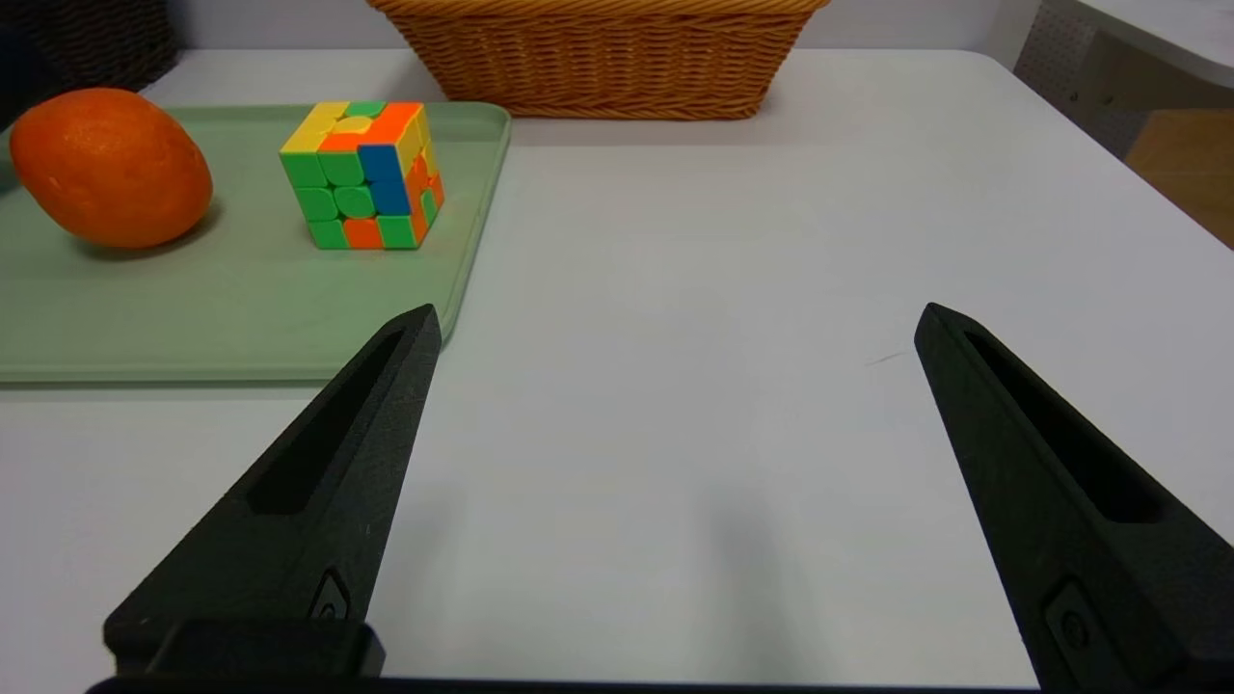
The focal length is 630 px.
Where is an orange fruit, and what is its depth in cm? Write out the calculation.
Pixel: (109, 162)
Endpoints: (51, 216), (171, 118)
Apparent size = sqrt((171 - 51)**2 + (216 - 118)**2) = 155 px
Actual size ~ 7.1 cm
Distance from the camera = focal length * actual size / apparent size = 630 * 7.1 / 155 = 28.9 cm
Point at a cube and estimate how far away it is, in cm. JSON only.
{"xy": [358, 157], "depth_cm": 28.9}
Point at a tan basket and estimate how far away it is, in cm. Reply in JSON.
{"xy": [563, 59], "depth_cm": 41.0}
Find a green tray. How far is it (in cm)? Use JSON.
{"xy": [237, 305], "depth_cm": 29.4}
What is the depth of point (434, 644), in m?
0.181
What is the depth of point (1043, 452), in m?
0.080
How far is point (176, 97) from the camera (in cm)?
48.4
